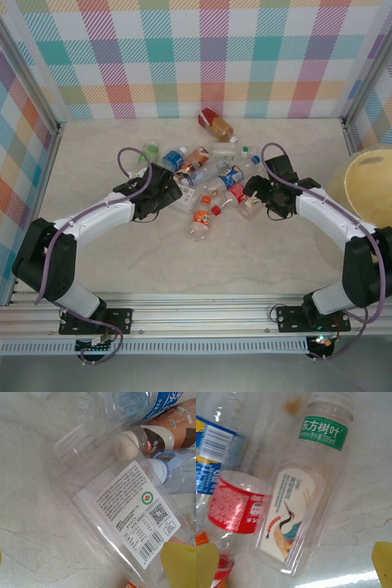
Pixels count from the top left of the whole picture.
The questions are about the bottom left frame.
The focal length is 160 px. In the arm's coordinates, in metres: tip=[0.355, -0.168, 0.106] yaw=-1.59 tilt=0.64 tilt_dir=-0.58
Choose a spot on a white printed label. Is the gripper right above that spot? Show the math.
White printed label: pixel (126, 518)
Where the gripper would land: (51, 529)
Offset right in the image ≈ 0.059 m
Offset up in the image ≈ 0.013 m
Image right, in the arm's axes = (cos(yaw), sin(yaw)) = (cos(-1.59), sin(-1.59)) = (-0.019, -1.000)
Image up, in the arm's axes = (-sin(yaw), cos(yaw)) = (1.000, -0.019)
Move = offset right × image right + offset up × image up = 0.059 × (-0.019, -1.000) + 0.013 × (1.000, -0.019) = (0.012, -0.059) m
New position = tip + move = (0.355, -0.168) + (0.012, -0.059) = (0.367, -0.227) m
Length of the move = √(0.012² + (-0.059)²) = 0.060 m
Lined up (within 0.02 m)? 0.060 ≥ 0.02, so no
